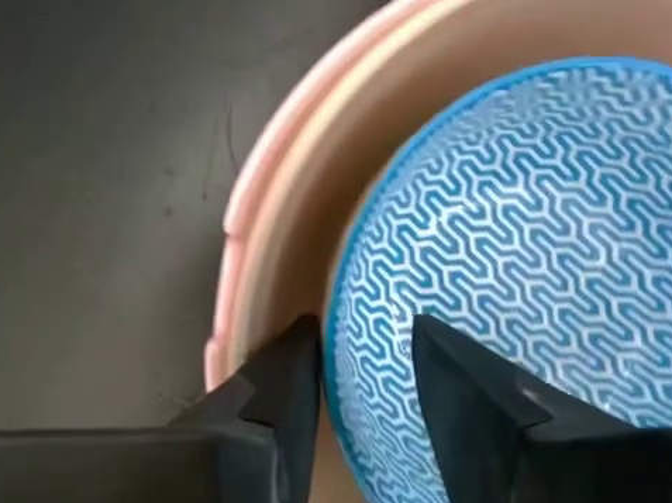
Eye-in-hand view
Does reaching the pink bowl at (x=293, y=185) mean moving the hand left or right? left
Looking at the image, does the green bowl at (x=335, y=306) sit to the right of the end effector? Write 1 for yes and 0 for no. not found
